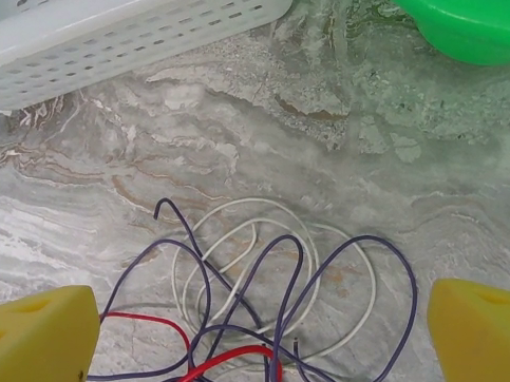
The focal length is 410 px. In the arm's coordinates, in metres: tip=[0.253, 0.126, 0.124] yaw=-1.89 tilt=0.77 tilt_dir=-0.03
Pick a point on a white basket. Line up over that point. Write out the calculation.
White basket: pixel (131, 31)
Going straight down, the gripper lands at: (324, 283)
Gap right in the image ≈ -0.068 m
Gap up in the image ≈ 0.106 m
Image right, in the arm's axes = (cos(yaw), sin(yaw)) = (cos(-1.89), sin(-1.89)) = (-0.314, -0.949)
Image up, in the arm's axes = (-sin(yaw), cos(yaw)) = (0.949, -0.314)
Move = gap right * image right + gap up * image up = -0.068 * (-0.314, -0.949) + 0.106 * (0.949, -0.314) = (0.122, 0.031) m
Goal = tip + move = (0.253, 0.126) + (0.122, 0.031) = (0.375, 0.157) m
Distance to move = sqrt(0.122^2 + 0.031^2) = 0.126 m
Lined up already (within 0.02 m)? 0.126 >= 0.02, so no
